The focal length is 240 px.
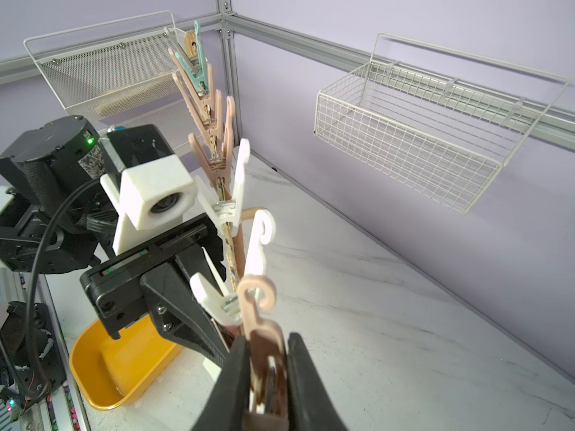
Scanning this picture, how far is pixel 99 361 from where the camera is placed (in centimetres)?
46.9

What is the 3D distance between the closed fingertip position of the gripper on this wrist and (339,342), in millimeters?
495

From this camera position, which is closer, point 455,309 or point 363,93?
point 363,93

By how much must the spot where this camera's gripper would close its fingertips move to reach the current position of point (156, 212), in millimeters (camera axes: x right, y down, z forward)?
(-65, -50, 34)

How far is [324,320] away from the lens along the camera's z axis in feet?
1.831

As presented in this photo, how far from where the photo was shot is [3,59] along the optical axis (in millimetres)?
416

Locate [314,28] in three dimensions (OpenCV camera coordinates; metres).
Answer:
(0.058, -0.382, 0.529)

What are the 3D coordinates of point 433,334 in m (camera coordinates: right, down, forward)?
(0.311, 0.239, 0.557)

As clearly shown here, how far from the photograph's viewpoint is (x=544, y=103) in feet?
1.192

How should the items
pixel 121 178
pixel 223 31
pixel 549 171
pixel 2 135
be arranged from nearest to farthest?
pixel 121 178 → pixel 549 171 → pixel 2 135 → pixel 223 31

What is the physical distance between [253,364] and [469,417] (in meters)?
0.587

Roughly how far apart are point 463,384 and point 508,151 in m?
0.408

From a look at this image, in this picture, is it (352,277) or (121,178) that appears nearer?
(121,178)

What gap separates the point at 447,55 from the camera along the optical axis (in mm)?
404

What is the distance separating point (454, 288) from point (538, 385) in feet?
0.640

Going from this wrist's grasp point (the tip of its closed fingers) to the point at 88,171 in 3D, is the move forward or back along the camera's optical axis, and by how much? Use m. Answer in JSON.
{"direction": "forward", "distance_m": 0.073}

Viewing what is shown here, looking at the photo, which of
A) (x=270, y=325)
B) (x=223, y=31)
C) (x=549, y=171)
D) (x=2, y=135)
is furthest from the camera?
(x=223, y=31)

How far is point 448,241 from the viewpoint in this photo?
577 mm

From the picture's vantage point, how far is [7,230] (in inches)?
7.60

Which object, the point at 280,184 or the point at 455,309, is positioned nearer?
the point at 455,309

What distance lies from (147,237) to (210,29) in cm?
74.3

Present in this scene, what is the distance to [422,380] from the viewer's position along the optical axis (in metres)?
0.503

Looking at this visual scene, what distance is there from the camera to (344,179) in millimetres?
693

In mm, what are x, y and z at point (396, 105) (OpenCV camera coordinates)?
(210, -201, 491)

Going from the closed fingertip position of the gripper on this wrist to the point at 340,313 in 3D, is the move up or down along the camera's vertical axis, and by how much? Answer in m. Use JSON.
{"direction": "down", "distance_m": 0.160}

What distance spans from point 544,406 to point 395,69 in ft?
2.077

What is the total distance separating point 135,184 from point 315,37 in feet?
1.875
